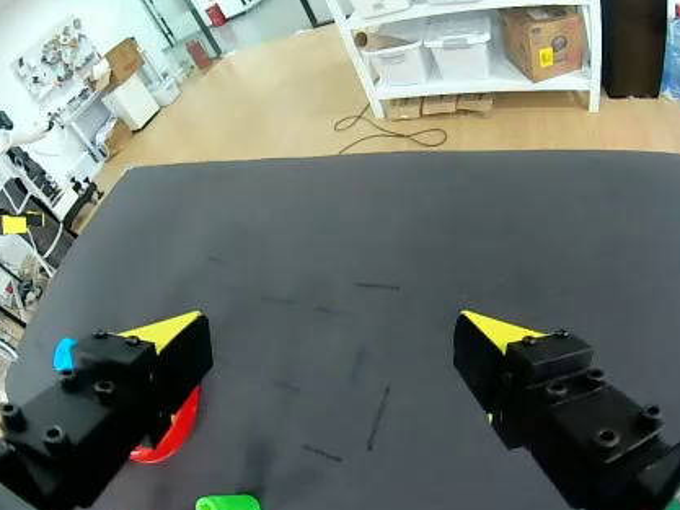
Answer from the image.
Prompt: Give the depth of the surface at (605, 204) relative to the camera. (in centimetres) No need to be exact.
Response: 27 cm from the camera.

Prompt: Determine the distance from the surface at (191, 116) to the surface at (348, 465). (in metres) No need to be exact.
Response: They're about 3.48 m apart.

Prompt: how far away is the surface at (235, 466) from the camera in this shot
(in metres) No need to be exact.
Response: I'd estimate 0.27 m.

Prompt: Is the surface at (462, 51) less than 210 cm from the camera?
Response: yes

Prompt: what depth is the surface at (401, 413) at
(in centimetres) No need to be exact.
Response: The depth is 25 cm.

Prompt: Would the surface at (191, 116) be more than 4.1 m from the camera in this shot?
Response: no

